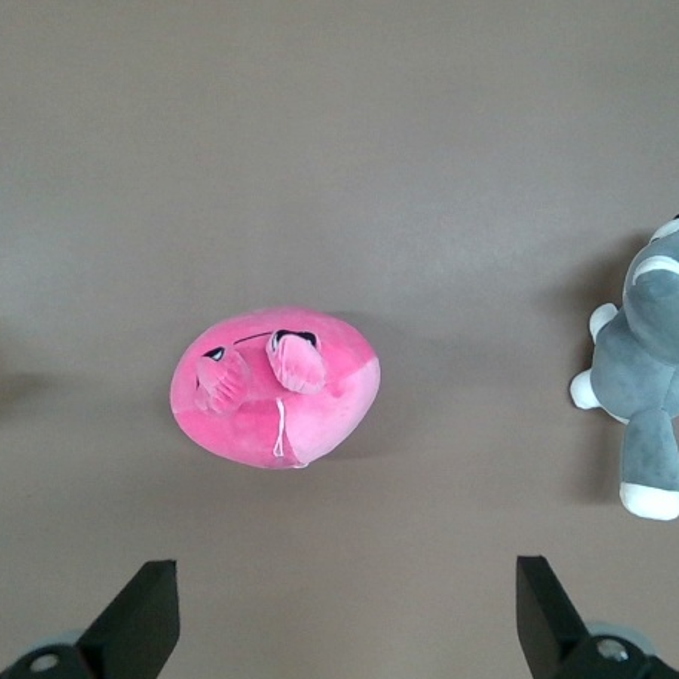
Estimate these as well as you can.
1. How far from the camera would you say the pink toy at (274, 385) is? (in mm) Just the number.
450
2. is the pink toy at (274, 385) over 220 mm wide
no
